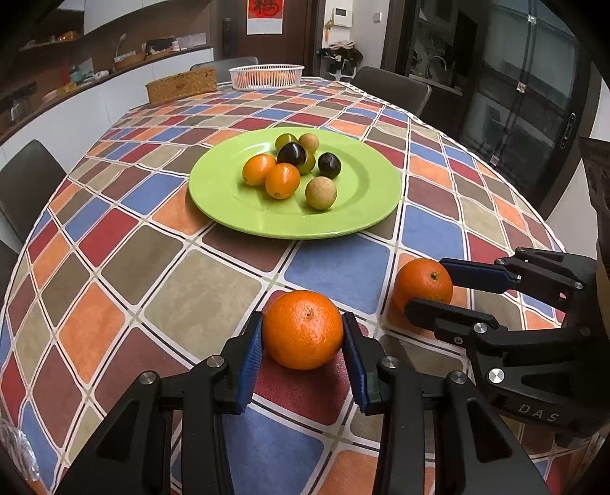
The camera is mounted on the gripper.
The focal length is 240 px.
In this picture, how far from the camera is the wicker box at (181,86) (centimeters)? I'd say 54.9 cm.
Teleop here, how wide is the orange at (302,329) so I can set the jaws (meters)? I'd say 0.036 m.
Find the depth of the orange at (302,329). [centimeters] That's 9.7 cm.
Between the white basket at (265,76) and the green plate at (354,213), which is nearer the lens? Closer: the green plate
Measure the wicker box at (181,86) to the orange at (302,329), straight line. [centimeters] My estimate is 86.2 cm.
